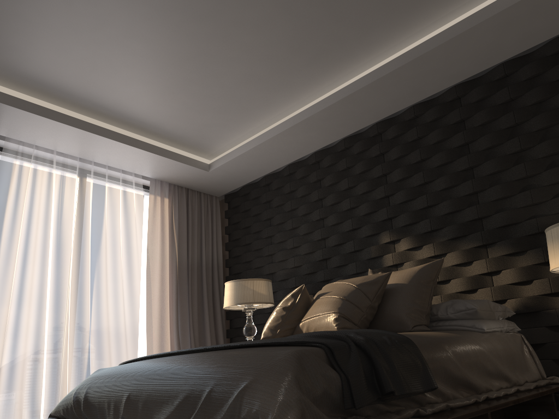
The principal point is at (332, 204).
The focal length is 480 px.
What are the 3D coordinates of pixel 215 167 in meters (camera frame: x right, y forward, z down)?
(-1.23, 5.06, -0.40)

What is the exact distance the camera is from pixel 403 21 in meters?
3.31

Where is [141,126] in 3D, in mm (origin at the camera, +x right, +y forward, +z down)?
(-1770, 4447, -722)

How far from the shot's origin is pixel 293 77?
3858 millimetres

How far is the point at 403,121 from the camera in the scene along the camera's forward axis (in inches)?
163

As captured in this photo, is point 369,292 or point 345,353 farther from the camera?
point 369,292

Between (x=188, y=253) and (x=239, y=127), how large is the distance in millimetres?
1645

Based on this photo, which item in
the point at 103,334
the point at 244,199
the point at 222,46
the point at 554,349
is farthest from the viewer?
the point at 244,199

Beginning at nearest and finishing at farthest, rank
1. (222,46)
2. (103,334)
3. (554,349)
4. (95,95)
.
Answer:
(554,349) < (222,46) < (95,95) < (103,334)

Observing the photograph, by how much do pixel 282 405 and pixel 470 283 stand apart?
2258mm

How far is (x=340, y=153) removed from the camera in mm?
4614

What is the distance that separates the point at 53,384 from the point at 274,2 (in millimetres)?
3495

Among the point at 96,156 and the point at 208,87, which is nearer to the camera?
the point at 208,87

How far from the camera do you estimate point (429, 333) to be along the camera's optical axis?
2.59 m

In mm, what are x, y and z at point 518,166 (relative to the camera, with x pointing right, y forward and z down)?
(1297, 3337, -265)

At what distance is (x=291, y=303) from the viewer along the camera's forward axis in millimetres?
3170

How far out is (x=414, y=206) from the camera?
3923 mm

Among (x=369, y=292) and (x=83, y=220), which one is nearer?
(x=369, y=292)

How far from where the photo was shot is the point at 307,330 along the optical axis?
303cm

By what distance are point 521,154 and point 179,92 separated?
2707 mm

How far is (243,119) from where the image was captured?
4.46 metres

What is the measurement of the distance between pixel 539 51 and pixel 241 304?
122 inches

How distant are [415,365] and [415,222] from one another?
192 centimetres
